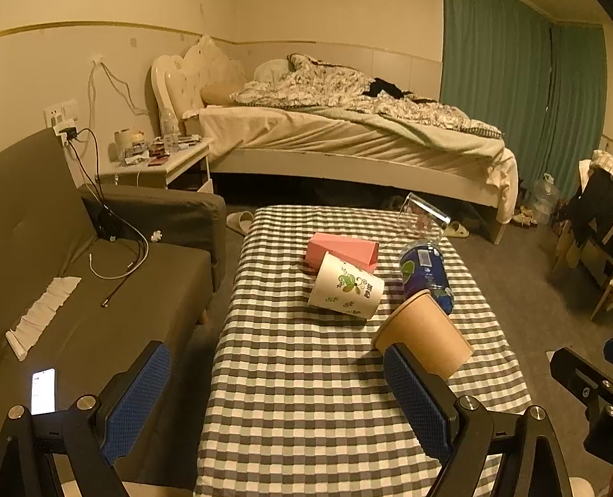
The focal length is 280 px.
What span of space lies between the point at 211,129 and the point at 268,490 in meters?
1.544

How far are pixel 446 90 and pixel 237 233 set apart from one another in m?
2.655

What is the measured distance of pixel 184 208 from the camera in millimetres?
764

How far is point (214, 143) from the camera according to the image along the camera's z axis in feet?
4.516

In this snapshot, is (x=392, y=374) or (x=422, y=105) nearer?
(x=392, y=374)

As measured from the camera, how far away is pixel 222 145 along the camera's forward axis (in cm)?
138.2

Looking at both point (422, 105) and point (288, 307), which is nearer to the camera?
point (288, 307)

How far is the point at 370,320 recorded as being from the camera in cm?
34.8

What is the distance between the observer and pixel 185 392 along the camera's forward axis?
0.691 m

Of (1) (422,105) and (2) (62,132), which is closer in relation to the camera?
(2) (62,132)

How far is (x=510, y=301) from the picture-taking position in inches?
44.80

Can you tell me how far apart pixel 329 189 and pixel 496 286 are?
1.140 metres

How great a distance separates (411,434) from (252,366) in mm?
187

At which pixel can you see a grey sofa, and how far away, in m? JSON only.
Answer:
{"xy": [37, 274], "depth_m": 0.535}

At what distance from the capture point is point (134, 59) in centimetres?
97.7

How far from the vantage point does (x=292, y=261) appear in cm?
43.2

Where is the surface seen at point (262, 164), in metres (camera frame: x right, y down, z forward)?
(-0.229, -0.449, 1.438)

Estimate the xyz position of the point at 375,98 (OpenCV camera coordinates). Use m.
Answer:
(0.436, -0.907, 1.493)
